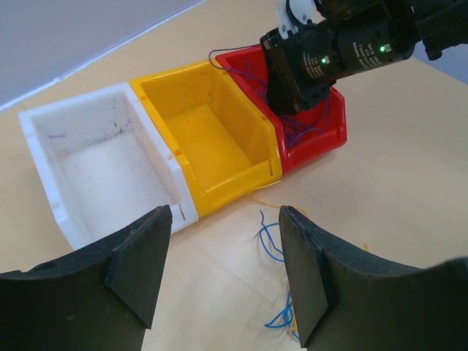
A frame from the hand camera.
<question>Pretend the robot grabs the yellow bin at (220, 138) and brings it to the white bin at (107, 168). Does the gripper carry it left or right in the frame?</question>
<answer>left</answer>
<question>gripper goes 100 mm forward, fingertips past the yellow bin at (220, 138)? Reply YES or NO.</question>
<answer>NO</answer>
